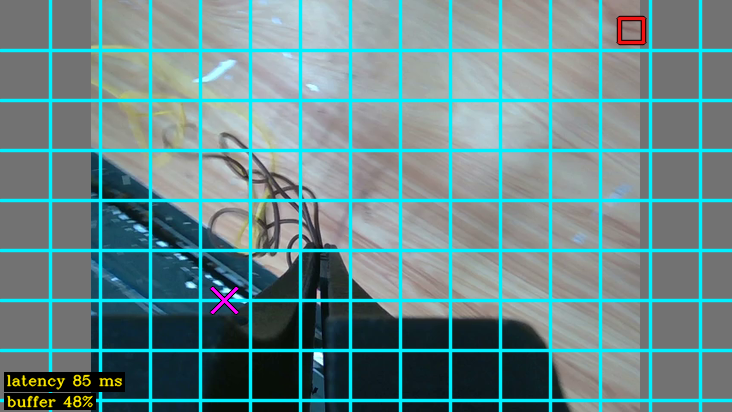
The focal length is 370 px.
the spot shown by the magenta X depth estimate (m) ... 0.30
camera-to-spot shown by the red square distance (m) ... 0.20
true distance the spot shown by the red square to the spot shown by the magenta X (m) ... 0.32
